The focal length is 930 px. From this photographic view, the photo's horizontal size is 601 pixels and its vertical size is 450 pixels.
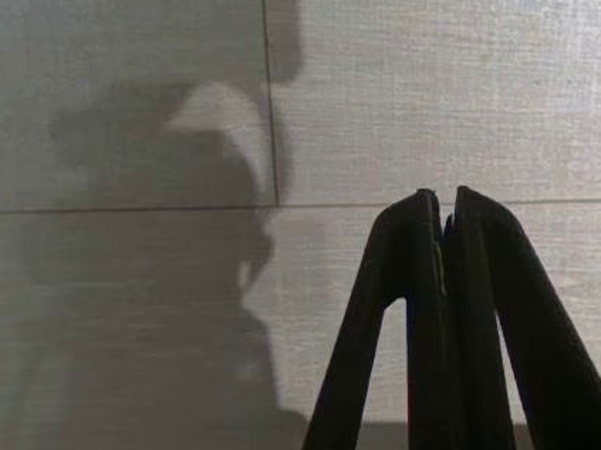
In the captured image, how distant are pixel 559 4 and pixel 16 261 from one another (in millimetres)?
291

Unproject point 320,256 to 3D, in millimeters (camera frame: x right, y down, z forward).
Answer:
(11, 15, 460)

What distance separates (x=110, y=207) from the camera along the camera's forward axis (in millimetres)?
461

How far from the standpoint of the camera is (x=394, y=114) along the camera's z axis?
1.412ft

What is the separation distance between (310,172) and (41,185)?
131mm

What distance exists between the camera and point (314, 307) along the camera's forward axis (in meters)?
0.470

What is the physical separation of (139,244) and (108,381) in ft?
0.275

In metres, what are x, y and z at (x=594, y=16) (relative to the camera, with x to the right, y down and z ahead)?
(0.132, -0.093, 0.406)

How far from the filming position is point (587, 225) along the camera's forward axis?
44.3 cm

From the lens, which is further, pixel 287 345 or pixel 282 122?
pixel 287 345

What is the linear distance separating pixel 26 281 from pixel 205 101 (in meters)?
0.136

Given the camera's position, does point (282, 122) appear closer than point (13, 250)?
Yes

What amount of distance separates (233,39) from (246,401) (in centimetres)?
19.3

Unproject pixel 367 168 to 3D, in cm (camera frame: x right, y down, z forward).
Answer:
(3.3, -2.7, 44.1)

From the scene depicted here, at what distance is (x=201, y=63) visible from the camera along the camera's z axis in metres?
0.430

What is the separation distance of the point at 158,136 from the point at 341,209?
0.306 ft

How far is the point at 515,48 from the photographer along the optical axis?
0.414m

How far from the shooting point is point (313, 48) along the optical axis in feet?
1.386

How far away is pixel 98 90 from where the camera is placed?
43.9cm

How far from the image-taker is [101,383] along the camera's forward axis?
0.500 meters
